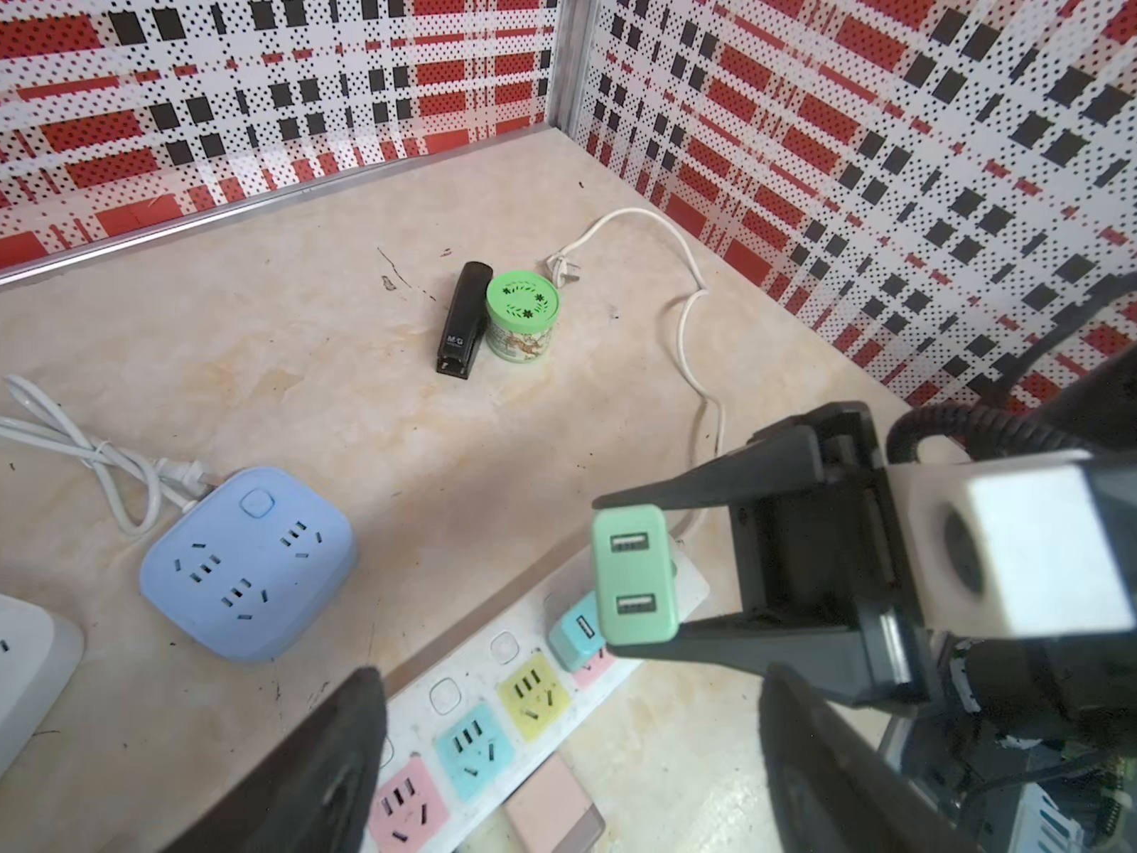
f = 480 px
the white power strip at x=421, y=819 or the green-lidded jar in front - The white power strip.
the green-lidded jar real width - 61 millimeters.
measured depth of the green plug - 157 millimeters.
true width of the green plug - 25 millimeters.
